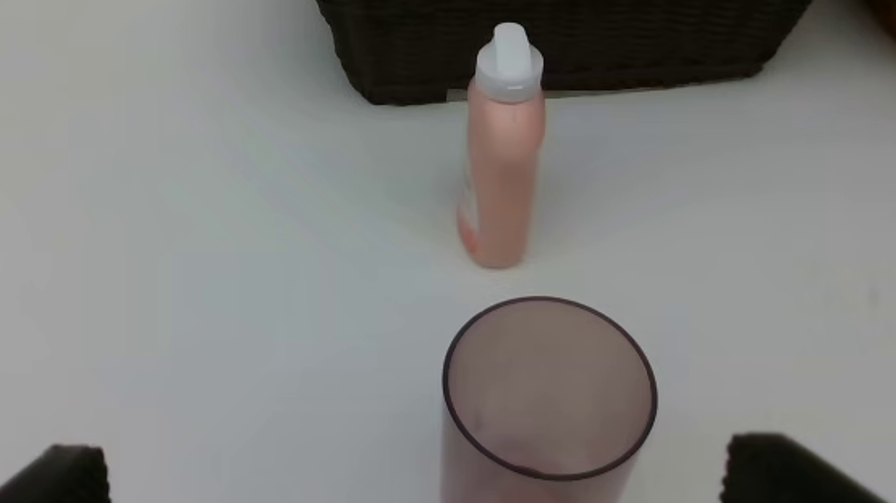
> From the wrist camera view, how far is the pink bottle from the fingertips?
29.9 centimetres
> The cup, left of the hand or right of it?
right
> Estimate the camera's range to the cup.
36.9 centimetres
